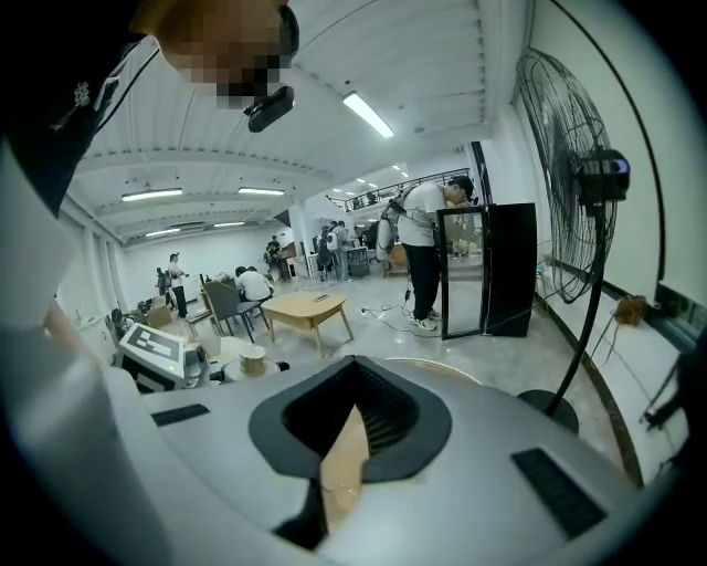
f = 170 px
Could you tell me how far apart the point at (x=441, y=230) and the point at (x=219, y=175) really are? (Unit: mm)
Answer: About 4496 mm, straight-line.
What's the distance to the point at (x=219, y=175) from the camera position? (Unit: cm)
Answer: Roughly 278.2 cm.
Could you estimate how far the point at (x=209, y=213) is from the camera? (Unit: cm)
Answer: It's roughly 458.8 cm from the lens.
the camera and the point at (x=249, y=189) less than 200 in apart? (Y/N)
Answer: Y.
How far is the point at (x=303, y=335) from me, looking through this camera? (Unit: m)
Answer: About 1.913 m.
